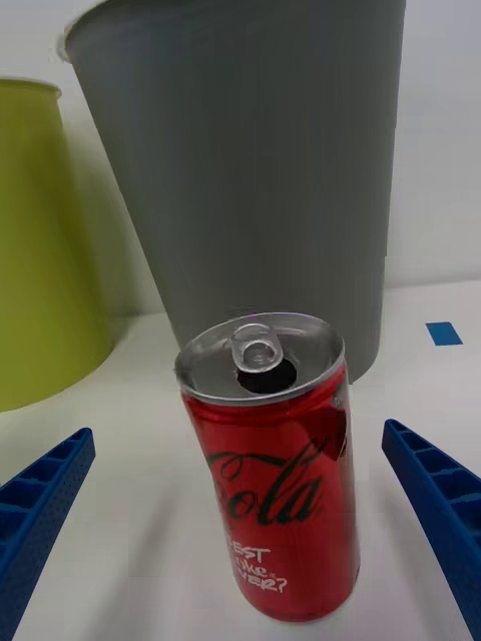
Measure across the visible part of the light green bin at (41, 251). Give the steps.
Real size ≈ 24.8 cm
Opposite edges: (56, 88), (56, 394)
Size in the image = 394 - 88 = 306 px
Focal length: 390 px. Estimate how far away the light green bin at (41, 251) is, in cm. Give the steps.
Depth = focal length · real size / size in the image = 390 · 24.8 / 306 = 31.6 cm
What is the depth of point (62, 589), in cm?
17.4
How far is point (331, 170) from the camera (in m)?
0.200
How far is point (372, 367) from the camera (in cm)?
28.7
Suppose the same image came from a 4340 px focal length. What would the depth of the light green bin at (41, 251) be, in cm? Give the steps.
Depth = focal length · real size / size in the image = 4340 · 24.8 / 306 = 351.7 cm
